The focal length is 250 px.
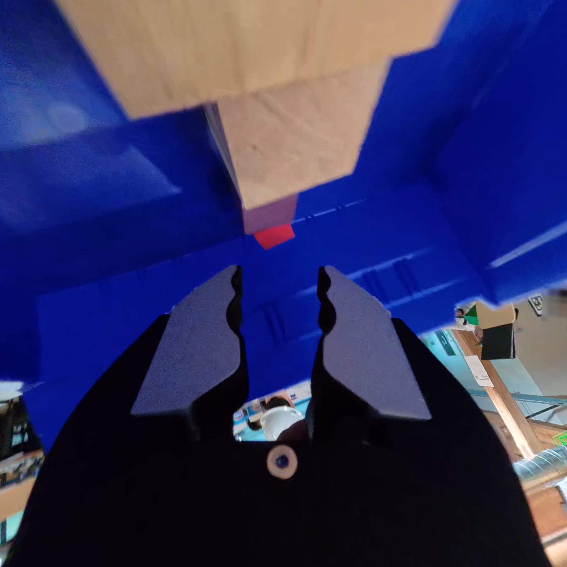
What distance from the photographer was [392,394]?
6.6 centimetres

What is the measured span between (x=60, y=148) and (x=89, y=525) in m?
0.105

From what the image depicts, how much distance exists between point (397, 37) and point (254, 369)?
0.144 m

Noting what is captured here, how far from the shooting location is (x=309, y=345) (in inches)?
6.01

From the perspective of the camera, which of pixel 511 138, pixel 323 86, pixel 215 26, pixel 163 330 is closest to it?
pixel 215 26

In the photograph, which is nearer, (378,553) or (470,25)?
(378,553)

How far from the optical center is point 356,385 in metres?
0.067

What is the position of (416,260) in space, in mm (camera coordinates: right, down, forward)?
(89, -15, 170)

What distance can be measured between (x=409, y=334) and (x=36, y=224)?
15.6 centimetres

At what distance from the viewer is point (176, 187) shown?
0.115m

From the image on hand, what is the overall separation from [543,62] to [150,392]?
18.7cm

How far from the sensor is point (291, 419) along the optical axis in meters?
1.223

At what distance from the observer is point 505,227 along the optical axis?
0.140m

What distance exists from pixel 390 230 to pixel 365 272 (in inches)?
1.40

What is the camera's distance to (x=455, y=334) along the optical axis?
3.749 meters

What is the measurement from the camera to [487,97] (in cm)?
12.8

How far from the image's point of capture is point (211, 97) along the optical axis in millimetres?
38

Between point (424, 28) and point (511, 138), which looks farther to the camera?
point (511, 138)

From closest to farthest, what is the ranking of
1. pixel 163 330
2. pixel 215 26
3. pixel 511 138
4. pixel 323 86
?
1. pixel 215 26
2. pixel 323 86
3. pixel 163 330
4. pixel 511 138

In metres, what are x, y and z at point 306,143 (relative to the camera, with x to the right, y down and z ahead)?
(0.006, -0.037, 0.067)

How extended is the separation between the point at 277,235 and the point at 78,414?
110 millimetres

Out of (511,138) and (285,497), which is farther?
(511,138)

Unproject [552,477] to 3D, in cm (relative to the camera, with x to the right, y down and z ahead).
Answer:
(292.8, 211.7, 272.5)
